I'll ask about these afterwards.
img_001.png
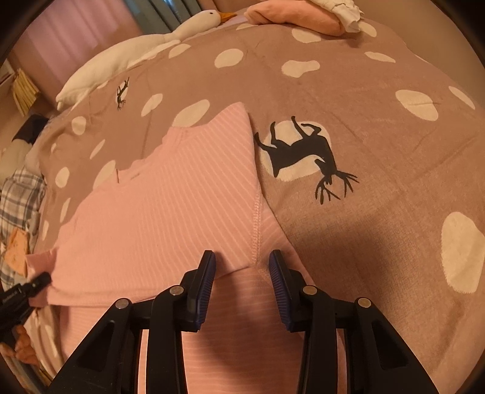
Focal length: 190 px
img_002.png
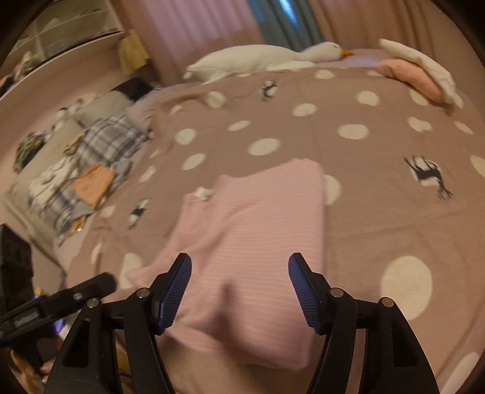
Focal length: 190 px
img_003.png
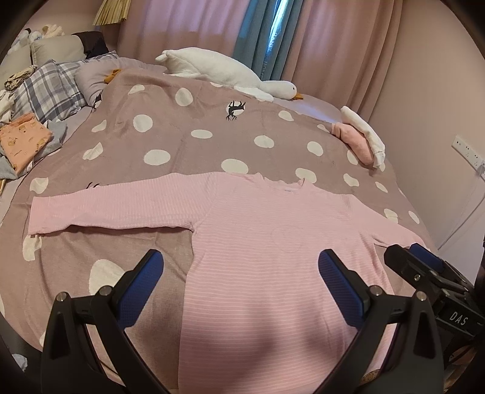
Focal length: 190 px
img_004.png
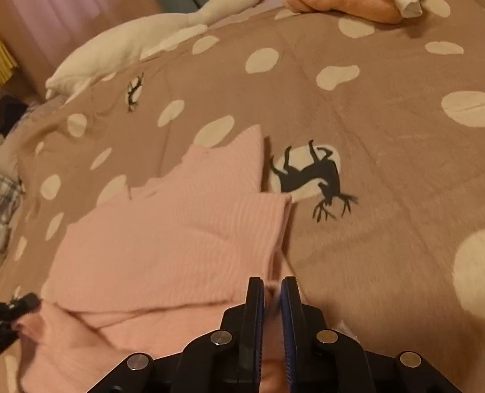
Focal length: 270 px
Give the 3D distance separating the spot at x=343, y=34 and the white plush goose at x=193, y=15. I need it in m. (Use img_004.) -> 0.615 metres
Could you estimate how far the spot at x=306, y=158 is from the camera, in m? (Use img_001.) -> 0.143 metres
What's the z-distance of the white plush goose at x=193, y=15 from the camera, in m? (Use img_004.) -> 0.783 metres
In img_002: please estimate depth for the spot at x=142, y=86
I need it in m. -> 1.144 metres
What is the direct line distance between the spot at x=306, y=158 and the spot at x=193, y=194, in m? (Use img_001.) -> 0.099 metres
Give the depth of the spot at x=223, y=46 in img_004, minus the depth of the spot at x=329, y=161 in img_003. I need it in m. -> -0.091 metres
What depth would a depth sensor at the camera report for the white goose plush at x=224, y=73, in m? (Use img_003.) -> 0.665 metres
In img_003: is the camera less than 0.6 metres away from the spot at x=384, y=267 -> yes
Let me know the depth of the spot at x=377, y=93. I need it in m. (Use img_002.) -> 0.355 metres
